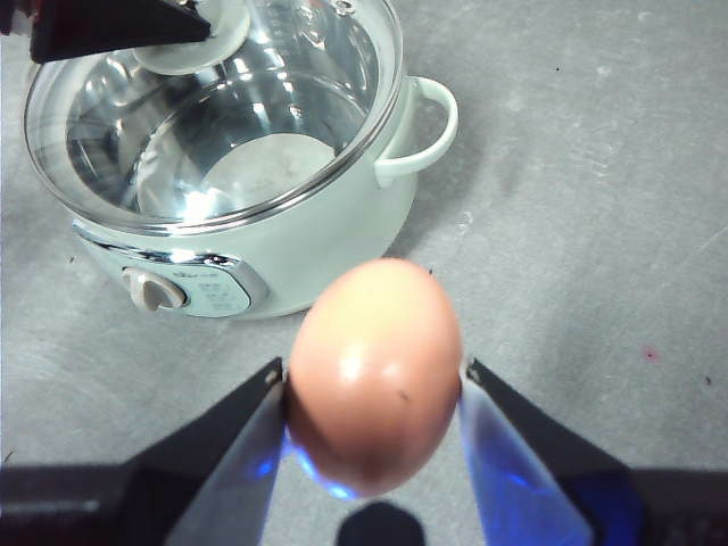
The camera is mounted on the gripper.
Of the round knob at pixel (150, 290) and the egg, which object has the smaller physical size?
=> The round knob
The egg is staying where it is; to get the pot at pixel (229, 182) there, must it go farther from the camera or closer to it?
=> Closer
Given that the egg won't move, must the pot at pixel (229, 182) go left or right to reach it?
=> Right
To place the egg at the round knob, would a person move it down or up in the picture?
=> Up
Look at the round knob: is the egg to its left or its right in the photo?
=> Right
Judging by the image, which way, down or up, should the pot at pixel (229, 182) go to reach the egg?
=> Down
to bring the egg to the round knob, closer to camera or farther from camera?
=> Farther
